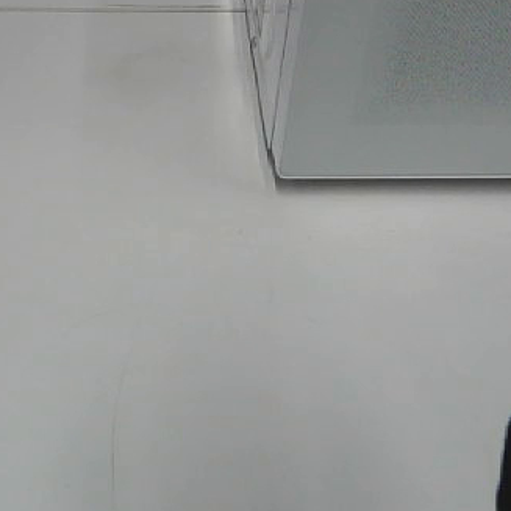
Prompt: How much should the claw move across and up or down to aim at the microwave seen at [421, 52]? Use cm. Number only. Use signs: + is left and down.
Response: [-14.8, -2.9]

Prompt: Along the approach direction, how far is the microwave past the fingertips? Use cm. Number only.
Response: 37.2

